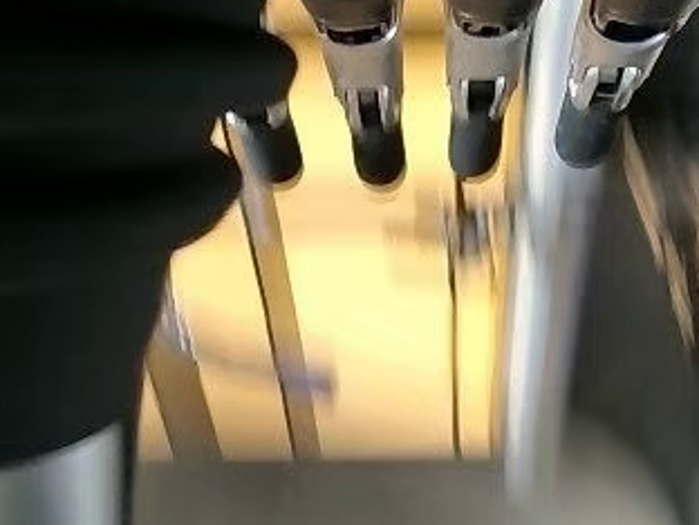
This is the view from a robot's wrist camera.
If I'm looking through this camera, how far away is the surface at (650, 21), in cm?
Roughly 11.6 cm.
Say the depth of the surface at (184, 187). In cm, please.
Roughly 6.2 cm.
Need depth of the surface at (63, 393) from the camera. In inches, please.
Roughly 2.5 in.
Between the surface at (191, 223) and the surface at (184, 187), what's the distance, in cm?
Roughly 0.4 cm.
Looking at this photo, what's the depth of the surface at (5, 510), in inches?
Roughly 2.6 in.
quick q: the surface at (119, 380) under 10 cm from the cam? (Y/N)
Y.
